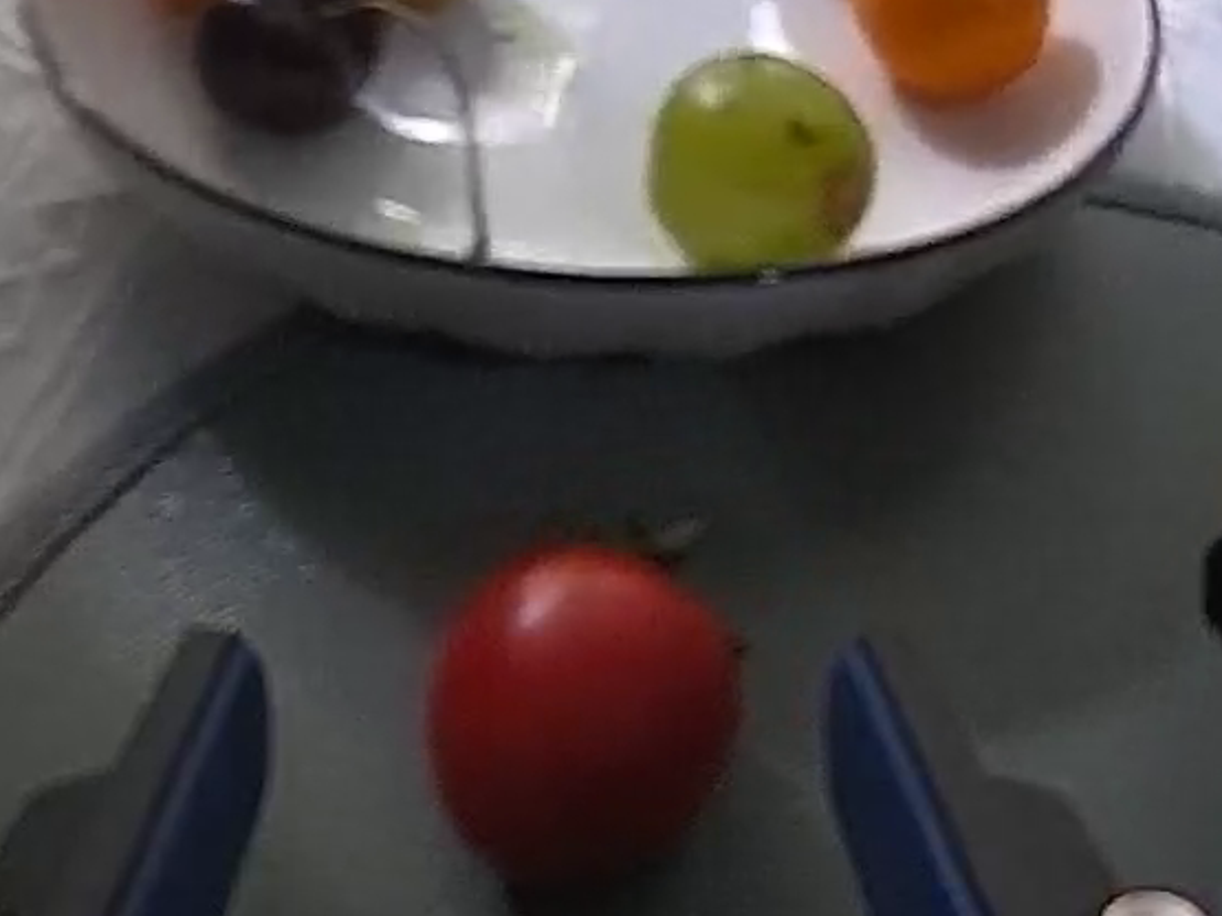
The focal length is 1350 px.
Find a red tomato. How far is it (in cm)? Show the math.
Pixel: (584, 707)
Edge pixels: (460, 835), (699, 595)
Size in the image = sqrt((699 - 460)^2 + (835 - 595)^2) = 339 px
Real size: about 3.2 cm
Depth = focal length * real size / size in the image = 1350 * 3.2 / 339 = 12.7 cm
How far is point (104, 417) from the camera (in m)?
0.17
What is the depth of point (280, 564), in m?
0.15
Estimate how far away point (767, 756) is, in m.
0.14
